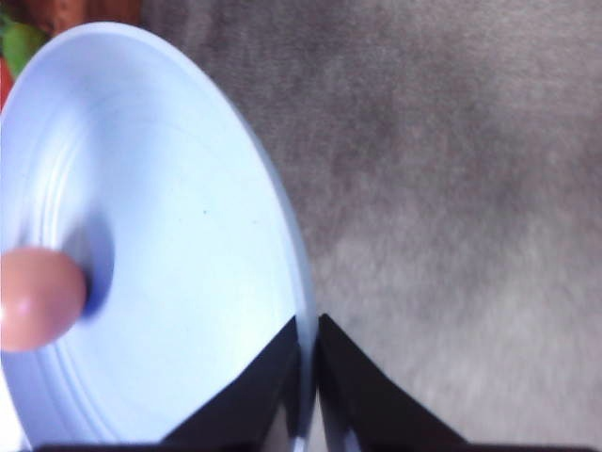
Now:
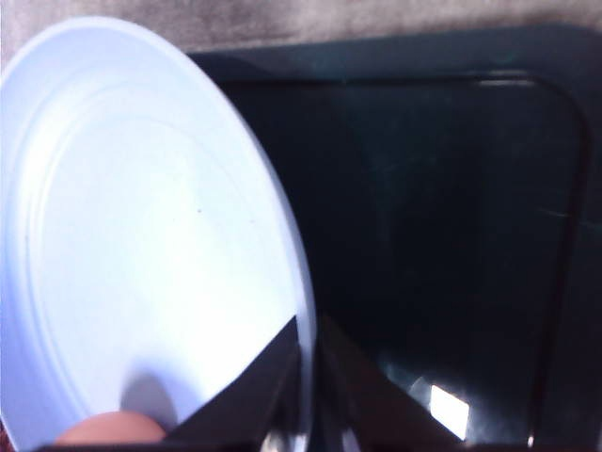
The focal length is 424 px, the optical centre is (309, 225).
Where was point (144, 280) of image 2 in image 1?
out of view
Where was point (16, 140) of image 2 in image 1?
out of view
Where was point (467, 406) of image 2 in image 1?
out of view
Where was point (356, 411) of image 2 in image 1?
on the gripper
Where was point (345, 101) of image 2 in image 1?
out of view
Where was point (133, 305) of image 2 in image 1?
out of view
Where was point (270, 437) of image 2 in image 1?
on the gripper
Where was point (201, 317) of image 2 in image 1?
out of view
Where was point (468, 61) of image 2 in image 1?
out of view
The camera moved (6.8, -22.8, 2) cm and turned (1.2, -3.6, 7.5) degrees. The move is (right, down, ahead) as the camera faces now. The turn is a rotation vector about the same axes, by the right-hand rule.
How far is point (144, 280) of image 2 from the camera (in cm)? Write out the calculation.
In image 1: out of view, so can't triangulate
Depth by eye ≈ 17.0 cm
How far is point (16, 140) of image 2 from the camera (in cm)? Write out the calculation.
In image 1: out of view, so can't triangulate
Depth by eye ≈ 18.4 cm
